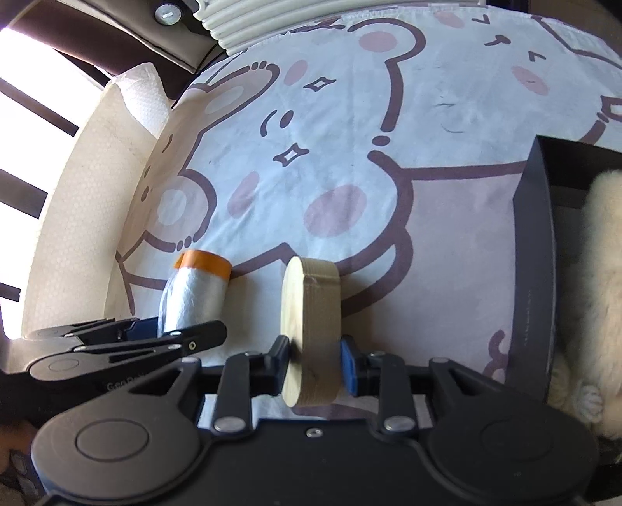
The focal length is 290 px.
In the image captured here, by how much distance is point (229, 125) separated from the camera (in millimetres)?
307

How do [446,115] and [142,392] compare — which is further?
[446,115]

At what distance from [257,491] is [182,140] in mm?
423

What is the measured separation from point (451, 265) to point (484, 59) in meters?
0.228

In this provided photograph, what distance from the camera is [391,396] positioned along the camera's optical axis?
0.068 metres

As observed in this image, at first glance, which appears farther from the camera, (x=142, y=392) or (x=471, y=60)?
(x=471, y=60)

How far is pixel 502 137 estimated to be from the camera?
0.176 metres

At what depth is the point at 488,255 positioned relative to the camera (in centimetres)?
16.3

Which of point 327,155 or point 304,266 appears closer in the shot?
point 304,266

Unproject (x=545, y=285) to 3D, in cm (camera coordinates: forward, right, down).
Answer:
(10.0, 10.3, 0.7)

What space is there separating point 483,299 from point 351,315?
8.7 centimetres

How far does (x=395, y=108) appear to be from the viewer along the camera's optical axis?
8.67 inches

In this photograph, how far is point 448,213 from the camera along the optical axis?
181mm

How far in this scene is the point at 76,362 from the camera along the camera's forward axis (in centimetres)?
9.9

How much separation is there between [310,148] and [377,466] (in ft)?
0.807

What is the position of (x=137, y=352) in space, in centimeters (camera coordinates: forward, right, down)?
(12.2, -9.1, 4.1)

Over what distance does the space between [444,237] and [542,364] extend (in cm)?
10.8

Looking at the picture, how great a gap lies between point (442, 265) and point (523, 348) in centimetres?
7.6

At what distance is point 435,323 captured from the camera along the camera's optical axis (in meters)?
0.167

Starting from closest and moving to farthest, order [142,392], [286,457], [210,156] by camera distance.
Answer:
[286,457] → [142,392] → [210,156]

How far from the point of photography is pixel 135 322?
0.624 feet

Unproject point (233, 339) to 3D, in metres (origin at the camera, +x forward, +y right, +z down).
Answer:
(0.221, -0.066, 0.056)

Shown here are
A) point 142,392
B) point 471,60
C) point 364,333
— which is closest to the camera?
point 142,392
